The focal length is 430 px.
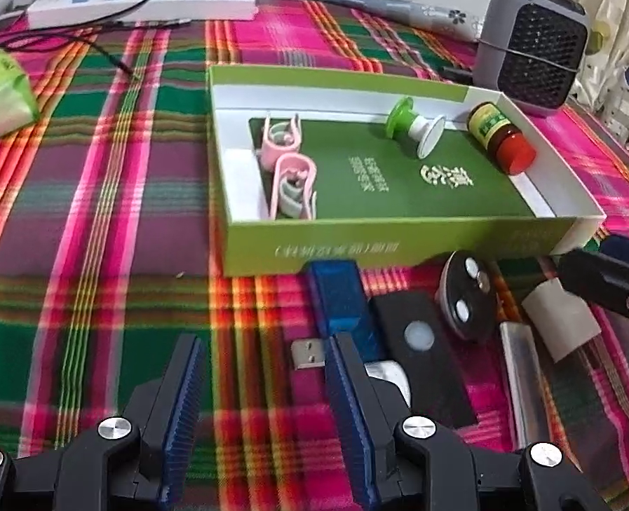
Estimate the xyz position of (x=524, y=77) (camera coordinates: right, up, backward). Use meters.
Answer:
(0.205, 0.164, -0.352)

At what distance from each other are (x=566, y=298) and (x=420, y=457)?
0.562 feet

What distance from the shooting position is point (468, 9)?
0.686 m

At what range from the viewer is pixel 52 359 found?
0.147 m

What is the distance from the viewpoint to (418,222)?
0.190m

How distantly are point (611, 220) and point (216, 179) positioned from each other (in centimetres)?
31.4

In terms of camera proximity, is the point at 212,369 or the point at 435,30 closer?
the point at 212,369

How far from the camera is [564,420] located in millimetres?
176

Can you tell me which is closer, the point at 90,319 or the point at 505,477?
the point at 505,477

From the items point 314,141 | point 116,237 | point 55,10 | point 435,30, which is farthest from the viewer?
point 435,30

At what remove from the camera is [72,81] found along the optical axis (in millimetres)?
280

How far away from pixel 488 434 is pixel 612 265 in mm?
86

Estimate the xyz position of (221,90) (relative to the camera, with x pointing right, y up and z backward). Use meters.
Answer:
(-0.060, 0.110, -0.267)

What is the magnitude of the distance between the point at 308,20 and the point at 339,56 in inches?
4.05

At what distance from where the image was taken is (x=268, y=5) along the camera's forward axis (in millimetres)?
469

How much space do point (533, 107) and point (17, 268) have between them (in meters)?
0.447

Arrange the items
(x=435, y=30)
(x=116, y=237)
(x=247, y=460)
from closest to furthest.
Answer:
(x=247, y=460), (x=116, y=237), (x=435, y=30)

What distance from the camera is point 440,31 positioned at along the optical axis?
1.630 feet

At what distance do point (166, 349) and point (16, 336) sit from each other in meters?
0.067

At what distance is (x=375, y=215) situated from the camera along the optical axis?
237 millimetres

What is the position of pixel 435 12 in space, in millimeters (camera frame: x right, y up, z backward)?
(167, 309, -483)

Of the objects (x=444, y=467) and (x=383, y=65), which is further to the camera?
(x=383, y=65)

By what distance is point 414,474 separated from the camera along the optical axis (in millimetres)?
74
